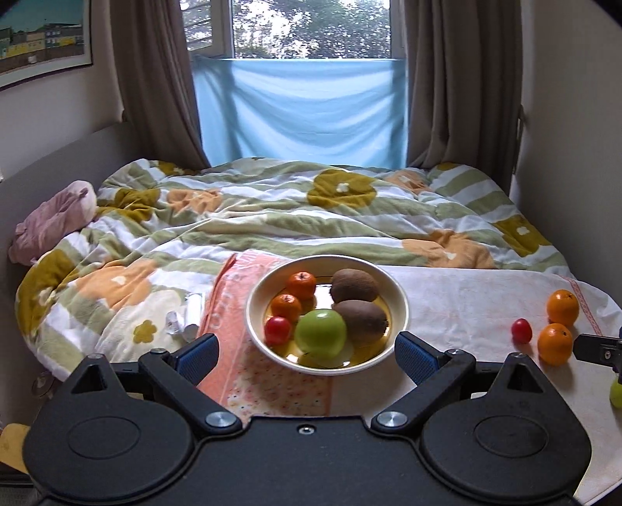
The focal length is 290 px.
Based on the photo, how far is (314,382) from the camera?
11.68 inches

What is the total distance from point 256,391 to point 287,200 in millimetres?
832

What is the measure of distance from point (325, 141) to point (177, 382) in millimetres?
1592

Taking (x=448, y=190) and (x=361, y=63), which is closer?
(x=448, y=190)

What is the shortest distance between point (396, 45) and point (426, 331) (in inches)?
57.96

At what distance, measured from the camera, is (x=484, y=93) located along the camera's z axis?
1015 mm

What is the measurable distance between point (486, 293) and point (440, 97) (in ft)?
3.44

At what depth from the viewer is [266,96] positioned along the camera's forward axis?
135.9 cm

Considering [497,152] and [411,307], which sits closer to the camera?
[411,307]

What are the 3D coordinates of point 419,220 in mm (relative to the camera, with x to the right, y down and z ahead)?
(361, -162, 871)

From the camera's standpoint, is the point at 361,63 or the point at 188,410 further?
the point at 361,63

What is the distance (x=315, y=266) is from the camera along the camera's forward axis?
420 millimetres

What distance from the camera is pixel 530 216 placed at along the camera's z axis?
1.10m

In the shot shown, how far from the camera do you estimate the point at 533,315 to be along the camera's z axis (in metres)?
0.34

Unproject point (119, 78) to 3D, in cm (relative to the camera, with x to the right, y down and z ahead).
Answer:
(-105.2, -108.2, 110.2)

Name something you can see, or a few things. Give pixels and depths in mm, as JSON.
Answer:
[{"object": "fruit bowl", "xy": [400, 307], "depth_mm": 344}]

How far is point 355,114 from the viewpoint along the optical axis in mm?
1378

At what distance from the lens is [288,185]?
3.664 feet
